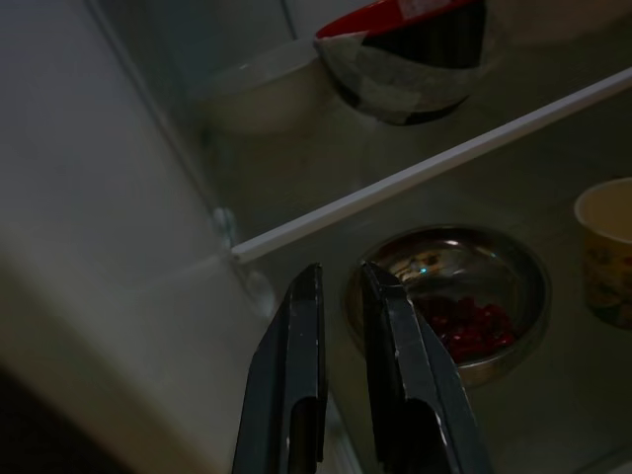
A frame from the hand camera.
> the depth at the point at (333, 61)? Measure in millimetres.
Looks like 275 millimetres.
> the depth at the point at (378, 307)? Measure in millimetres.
Looks like 84 millimetres.
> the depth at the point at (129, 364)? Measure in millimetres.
Looks like 78 millimetres.
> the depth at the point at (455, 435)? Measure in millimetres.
Looks like 61 millimetres.
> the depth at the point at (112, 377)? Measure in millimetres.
Looks like 72 millimetres.
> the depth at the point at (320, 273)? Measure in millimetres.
Looks like 98 millimetres.
